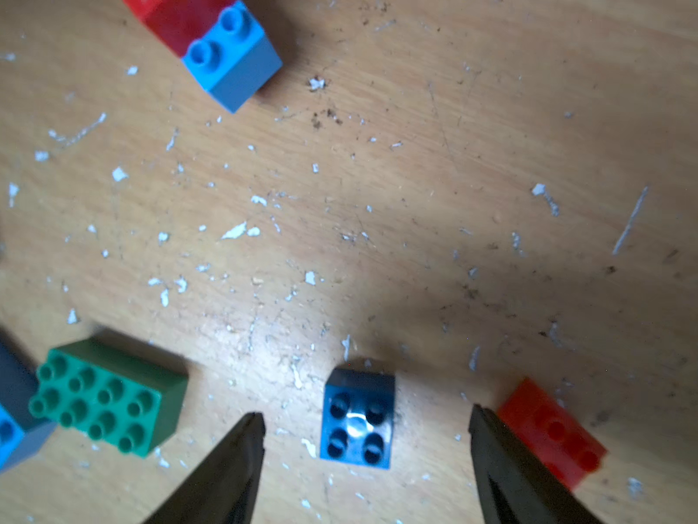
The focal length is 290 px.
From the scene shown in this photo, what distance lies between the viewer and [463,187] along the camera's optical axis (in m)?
0.14

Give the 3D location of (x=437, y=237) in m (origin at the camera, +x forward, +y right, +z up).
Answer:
(0.139, 0.043, 0.011)

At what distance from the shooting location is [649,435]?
126 millimetres

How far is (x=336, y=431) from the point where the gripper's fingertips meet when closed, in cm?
3.9

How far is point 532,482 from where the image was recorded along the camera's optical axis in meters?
0.06

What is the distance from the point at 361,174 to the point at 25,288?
20.1 centimetres

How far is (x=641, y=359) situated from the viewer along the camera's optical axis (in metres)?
0.13

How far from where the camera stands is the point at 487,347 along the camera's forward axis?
0.14m

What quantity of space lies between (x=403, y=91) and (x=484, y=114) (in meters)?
0.04

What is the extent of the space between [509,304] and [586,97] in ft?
0.31

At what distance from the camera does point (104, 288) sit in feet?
0.55

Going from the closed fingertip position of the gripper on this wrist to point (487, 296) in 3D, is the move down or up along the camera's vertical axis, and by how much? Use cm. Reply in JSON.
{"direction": "up", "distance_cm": 3.5}

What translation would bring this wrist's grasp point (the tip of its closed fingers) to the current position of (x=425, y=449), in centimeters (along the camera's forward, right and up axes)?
(4.7, 3.3, -3.5)

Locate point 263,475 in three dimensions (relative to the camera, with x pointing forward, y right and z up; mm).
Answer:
(155, -44, -103)

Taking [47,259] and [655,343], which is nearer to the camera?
[655,343]

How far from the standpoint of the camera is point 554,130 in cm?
13.0

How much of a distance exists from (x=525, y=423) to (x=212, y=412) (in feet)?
0.49

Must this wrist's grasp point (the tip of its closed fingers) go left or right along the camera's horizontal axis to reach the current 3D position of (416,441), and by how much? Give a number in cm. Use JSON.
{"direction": "right", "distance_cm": 2.9}

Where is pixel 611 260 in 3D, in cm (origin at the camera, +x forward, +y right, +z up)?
(12.7, 11.9, 0.1)

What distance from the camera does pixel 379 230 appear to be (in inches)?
5.64

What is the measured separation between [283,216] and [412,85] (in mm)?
87

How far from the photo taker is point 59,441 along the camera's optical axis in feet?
0.57

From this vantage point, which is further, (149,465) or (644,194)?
(149,465)

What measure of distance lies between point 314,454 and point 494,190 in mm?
150

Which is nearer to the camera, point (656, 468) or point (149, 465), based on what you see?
point (656, 468)
